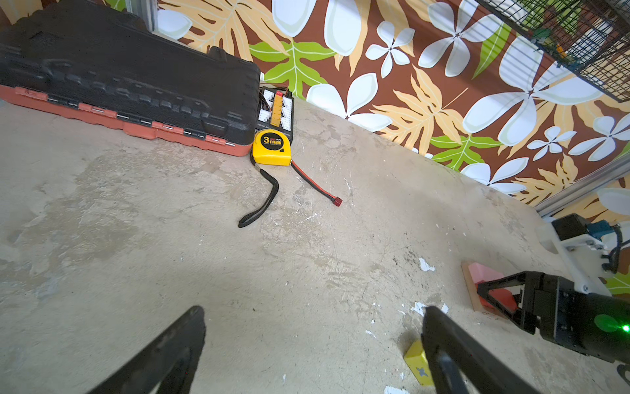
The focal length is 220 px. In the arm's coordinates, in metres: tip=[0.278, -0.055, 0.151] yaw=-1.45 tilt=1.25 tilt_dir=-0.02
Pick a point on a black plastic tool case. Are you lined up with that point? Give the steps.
Black plastic tool case: pixel (84, 60)
Going straight down, the gripper lands at: (246, 371)
Offset right in the image ≈ -0.236 m
Offset up in the image ≈ 0.241 m
Image right, in the arm's axes = (cos(yaw), sin(yaw)) = (cos(-1.45), sin(-1.45)) = (0.121, -0.993)
Image up, in the arm's axes = (-sin(yaw), cos(yaw)) = (0.993, 0.121)
Move = offset right × image right + offset up × image up = -0.236 × (0.121, -0.993) + 0.241 × (0.993, 0.121) = (0.211, 0.264) m
Target = tip + move = (0.278, -0.055) + (0.211, 0.264) = (0.489, 0.209) m
Distance to move = √(0.211² + 0.264²) = 0.338 m
Lined up (within 0.02 m)? 0.338 ≥ 0.02, so no
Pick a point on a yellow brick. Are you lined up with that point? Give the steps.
Yellow brick: pixel (416, 361)
Going straight down, the gripper lands at: (246, 371)
Offset right in the image ≈ 0.175 m
Offset up in the image ≈ 0.011 m
Image right, in the arm's axes = (cos(yaw), sin(yaw)) = (cos(-1.45), sin(-1.45)) = (0.121, -0.993)
Image up, in the arm's axes = (-sin(yaw), cos(yaw)) = (0.993, 0.121)
Move = offset right × image right + offset up × image up = 0.175 × (0.121, -0.993) + 0.011 × (0.993, 0.121) = (0.032, -0.172) m
Target = tip + move = (0.278, -0.055) + (0.032, -0.172) = (0.310, -0.227) m
Distance to move = √(0.032² + (-0.172)²) = 0.175 m
Lined up (within 0.02 m)? 0.175 ≥ 0.02, so no
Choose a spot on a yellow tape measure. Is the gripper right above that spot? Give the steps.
Yellow tape measure: pixel (272, 146)
Going straight down, the gripper lands at: (246, 371)
Offset right in the image ≈ -0.016 m (measured parallel to the ground, though from here the point appears right of the landing spot)
Offset up in the image ≈ 0.253 m
Image right, in the arm's axes = (cos(yaw), sin(yaw)) = (cos(-1.45), sin(-1.45)) = (0.121, -0.993)
Image up, in the arm's axes = (-sin(yaw), cos(yaw)) = (0.993, 0.121)
Move = offset right × image right + offset up × image up = -0.016 × (0.121, -0.993) + 0.253 × (0.993, 0.121) = (0.249, 0.047) m
Target = tip + move = (0.278, -0.055) + (0.249, 0.047) = (0.527, -0.008) m
Distance to move = √(0.249² + 0.047²) = 0.253 m
Lined up (within 0.02 m)? 0.253 ≥ 0.02, so no
